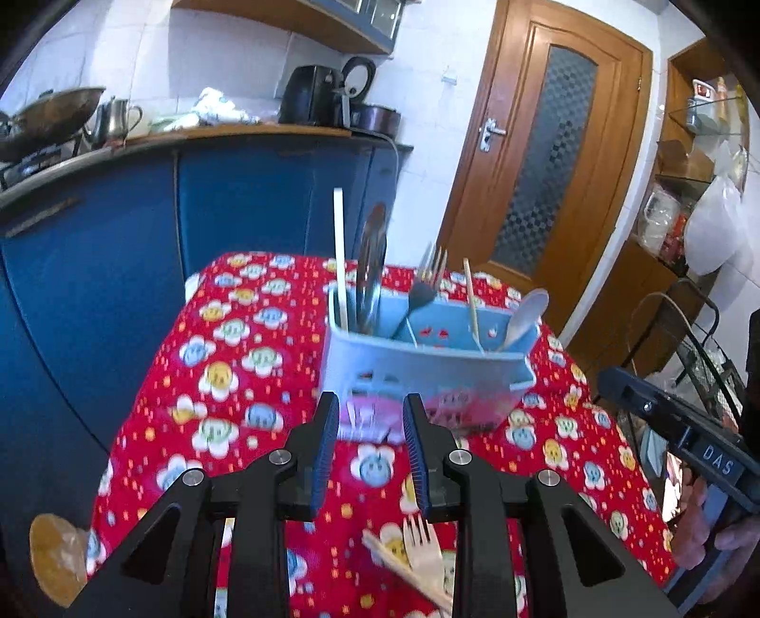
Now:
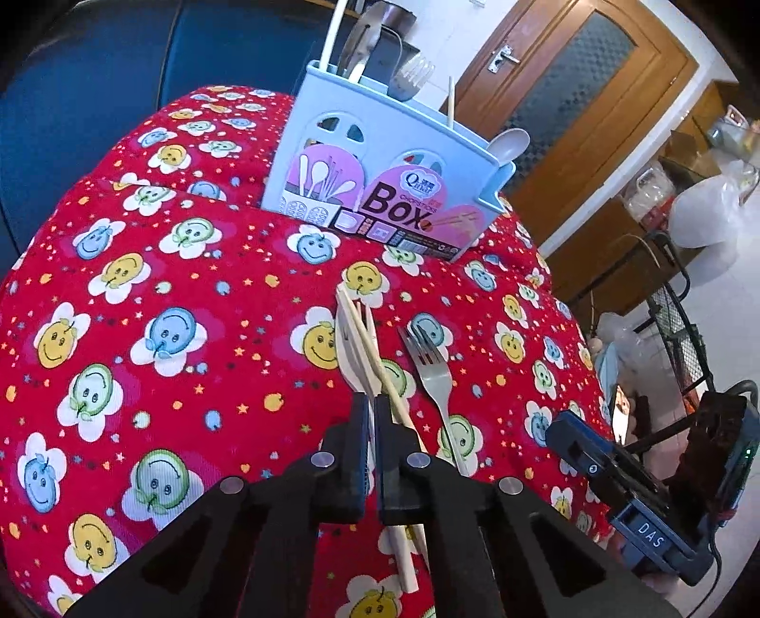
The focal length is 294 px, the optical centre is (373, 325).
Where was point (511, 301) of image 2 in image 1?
[551, 446]
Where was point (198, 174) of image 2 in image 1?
[250, 395]
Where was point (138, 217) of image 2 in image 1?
[212, 459]
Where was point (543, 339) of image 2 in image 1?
[583, 469]
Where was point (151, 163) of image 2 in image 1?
[201, 387]
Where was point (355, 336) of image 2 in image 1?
[420, 547]
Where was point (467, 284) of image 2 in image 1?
[510, 451]
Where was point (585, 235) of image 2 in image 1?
[611, 287]
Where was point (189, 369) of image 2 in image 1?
[300, 590]
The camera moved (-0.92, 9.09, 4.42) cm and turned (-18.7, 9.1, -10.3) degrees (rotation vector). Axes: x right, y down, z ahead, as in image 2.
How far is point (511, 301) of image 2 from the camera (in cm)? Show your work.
In image 1: (551, 446)
Lens distortion: too large to triangulate
Depth ≈ 27.2 cm
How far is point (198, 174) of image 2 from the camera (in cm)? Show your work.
In image 1: (250, 395)
Lens distortion: too large to triangulate
Depth ≈ 19.6 cm
